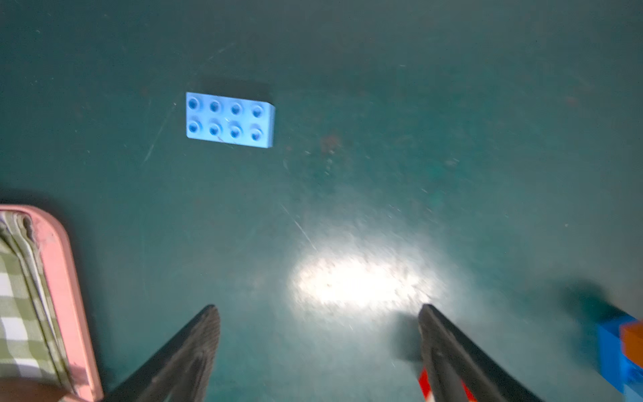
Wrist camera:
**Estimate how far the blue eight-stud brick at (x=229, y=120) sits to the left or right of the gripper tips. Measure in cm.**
Best guess: 6.9 centimetres left.

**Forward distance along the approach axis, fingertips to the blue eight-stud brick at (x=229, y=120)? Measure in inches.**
Approximately 4.6 inches.

